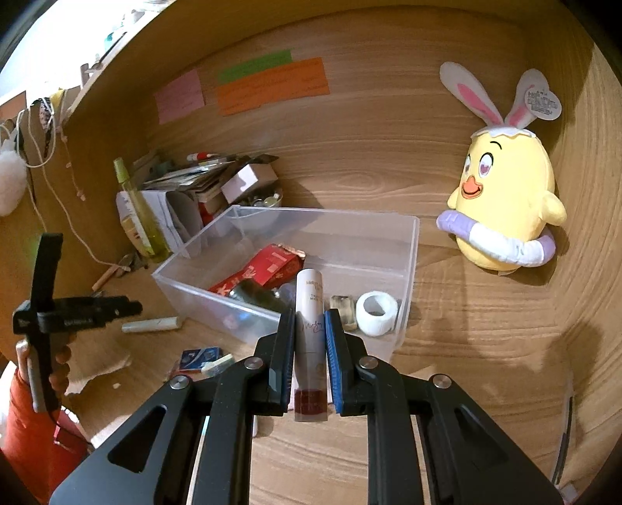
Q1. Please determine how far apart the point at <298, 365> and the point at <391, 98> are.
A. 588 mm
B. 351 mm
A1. B. 351 mm

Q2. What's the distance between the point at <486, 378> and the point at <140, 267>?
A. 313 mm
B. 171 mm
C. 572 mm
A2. C. 572 mm

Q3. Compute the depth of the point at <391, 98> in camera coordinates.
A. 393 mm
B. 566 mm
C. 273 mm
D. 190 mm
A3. C. 273 mm

